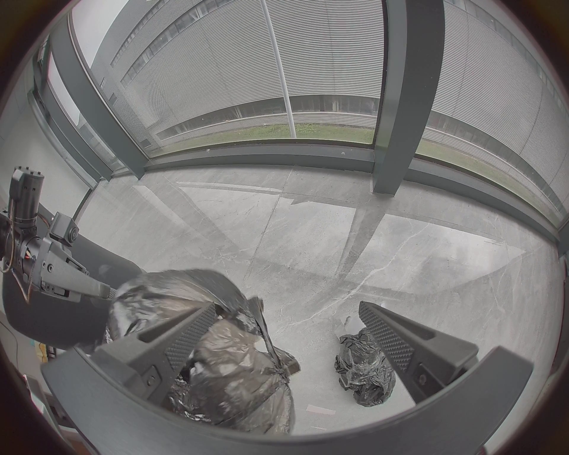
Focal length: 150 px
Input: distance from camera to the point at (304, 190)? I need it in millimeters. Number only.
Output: 437
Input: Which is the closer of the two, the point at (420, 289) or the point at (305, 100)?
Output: point at (420, 289)
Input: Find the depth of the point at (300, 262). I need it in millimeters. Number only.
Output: 336
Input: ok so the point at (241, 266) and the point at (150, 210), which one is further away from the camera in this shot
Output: point at (150, 210)
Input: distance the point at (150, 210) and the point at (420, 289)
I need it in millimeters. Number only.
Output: 1011
